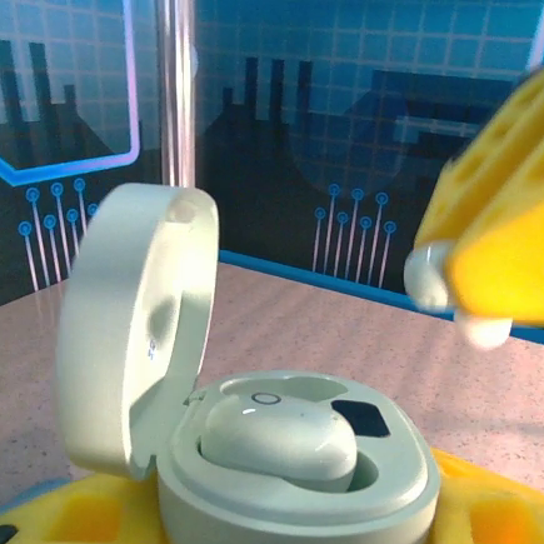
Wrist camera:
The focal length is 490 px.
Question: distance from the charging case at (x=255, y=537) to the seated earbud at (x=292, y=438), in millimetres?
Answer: 13

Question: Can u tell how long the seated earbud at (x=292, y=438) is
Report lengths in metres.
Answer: 0.021

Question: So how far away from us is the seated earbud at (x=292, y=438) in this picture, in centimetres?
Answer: 6.1

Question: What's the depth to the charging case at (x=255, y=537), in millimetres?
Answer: 52

